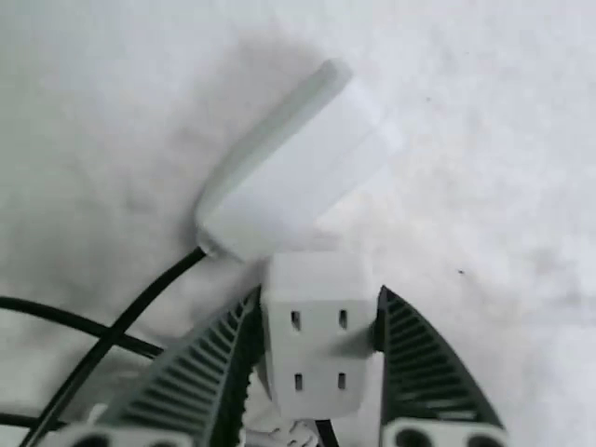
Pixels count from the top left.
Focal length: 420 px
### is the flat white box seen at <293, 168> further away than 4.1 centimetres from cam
Yep

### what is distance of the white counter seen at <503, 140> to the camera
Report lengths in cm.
The white counter seen at <503, 140> sits about 9.7 centimetres away.

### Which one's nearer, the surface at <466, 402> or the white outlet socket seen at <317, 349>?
Closer: the surface at <466, 402>

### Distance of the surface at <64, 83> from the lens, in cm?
The surface at <64, 83> sits about 9.2 centimetres away.

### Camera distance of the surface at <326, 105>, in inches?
Its depth is about 3.7 inches.

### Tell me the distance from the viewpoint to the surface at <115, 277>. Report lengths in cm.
The depth is 11.4 centimetres.

